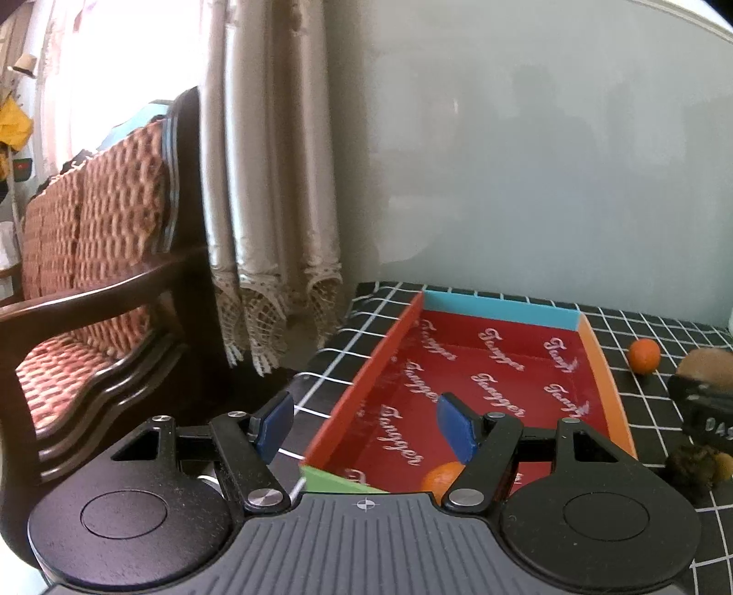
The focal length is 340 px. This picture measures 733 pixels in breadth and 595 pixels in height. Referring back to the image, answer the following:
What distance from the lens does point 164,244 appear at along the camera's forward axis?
52.4cm

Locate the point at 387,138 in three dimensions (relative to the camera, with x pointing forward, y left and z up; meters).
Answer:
(0.485, -0.031, 0.281)

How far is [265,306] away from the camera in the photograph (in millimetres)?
495

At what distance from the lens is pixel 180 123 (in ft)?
1.525

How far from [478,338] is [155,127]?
0.665m

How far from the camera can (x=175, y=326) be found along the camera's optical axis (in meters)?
0.546

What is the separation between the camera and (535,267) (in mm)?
473

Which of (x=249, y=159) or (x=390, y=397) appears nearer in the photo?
(x=390, y=397)

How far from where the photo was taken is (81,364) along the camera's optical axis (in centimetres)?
57.9

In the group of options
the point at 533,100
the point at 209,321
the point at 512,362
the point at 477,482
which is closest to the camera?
the point at 477,482

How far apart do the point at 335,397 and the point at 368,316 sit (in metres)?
0.155

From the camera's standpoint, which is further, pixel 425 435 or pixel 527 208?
pixel 527 208

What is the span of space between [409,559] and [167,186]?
65.1 cm

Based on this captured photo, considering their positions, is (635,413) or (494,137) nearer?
(635,413)

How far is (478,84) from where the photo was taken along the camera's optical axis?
40.0 cm

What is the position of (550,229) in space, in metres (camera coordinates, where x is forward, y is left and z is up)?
(0.443, -0.270, 0.131)

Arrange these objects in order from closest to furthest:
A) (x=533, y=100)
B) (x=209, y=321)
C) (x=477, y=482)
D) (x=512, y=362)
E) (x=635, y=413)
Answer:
1. (x=477, y=482)
2. (x=635, y=413)
3. (x=512, y=362)
4. (x=533, y=100)
5. (x=209, y=321)

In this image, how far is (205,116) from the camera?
395 mm

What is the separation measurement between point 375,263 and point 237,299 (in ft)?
0.766

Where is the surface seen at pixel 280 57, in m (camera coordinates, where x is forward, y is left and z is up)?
(0.408, 0.136, 0.406)

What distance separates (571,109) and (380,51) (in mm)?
306

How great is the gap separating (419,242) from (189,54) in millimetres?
797

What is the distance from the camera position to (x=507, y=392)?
0.271 metres
